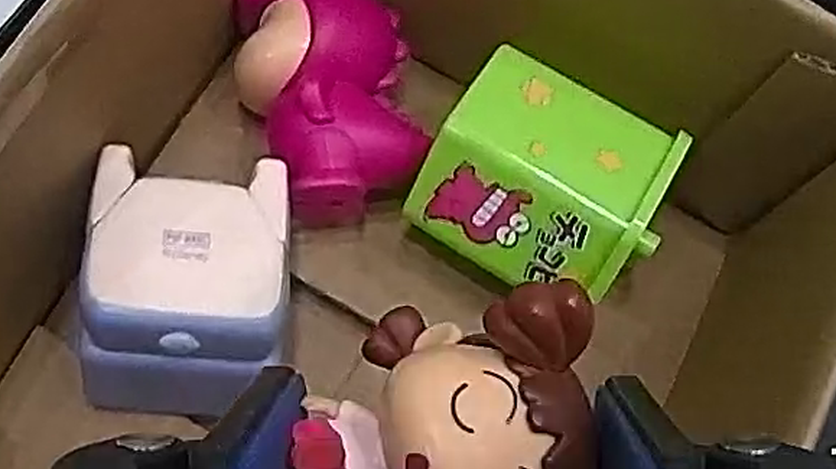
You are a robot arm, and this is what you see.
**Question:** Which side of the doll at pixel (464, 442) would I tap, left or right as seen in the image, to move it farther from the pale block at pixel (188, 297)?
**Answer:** Left.

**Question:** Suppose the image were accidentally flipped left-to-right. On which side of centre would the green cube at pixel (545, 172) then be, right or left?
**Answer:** Left.

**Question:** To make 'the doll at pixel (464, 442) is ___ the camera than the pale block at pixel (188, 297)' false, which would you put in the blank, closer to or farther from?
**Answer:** Farther from.

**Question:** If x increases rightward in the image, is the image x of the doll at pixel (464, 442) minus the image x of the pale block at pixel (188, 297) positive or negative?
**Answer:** Positive.

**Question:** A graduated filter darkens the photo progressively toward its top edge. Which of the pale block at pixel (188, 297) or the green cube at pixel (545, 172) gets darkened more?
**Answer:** The green cube.

